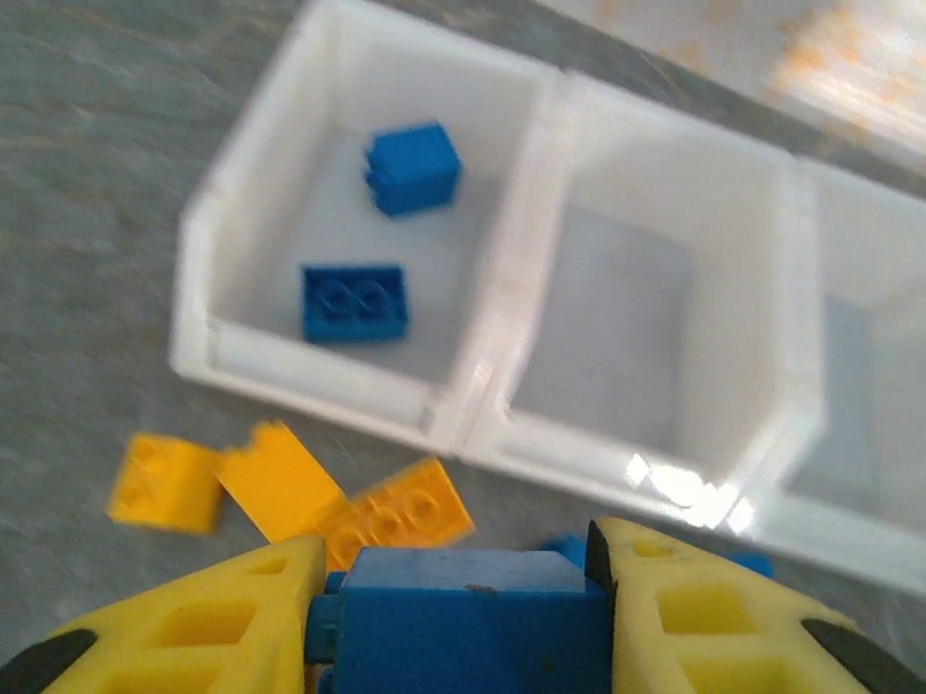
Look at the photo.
If the blue brick near (431, 620) is the reference, is the blue lego near (413, 174) farther from the camera or closer?
=> farther
The blue lego near (413, 174) is the destination. Which way should the yellow brick near (165, 490) be pushed: left or right?
=> right
In the photo, is the blue brick near (431, 620) further right or further left than the yellow brick near (165, 490)?
=> right
For moving the blue lego near (413, 174) to the yellow brick near (165, 490), state the direction in the image: up or down.
=> down
